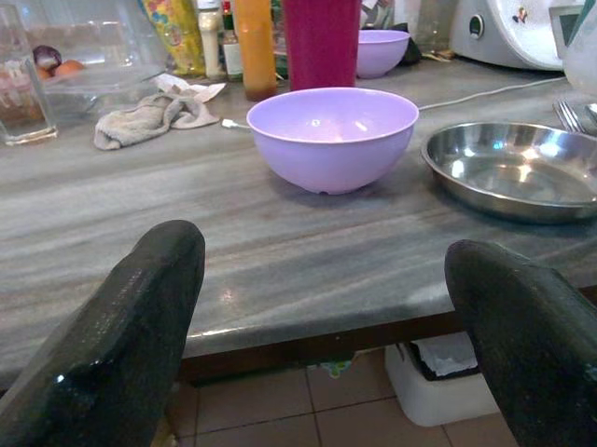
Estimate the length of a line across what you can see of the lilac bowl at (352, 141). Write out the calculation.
True size ≈ 11.4 cm
Opposite edges: (255, 141), (409, 141)
Size in pixels = 409 - 255 = 154 px
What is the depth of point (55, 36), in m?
0.597
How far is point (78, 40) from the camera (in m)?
0.609
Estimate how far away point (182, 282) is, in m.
0.083
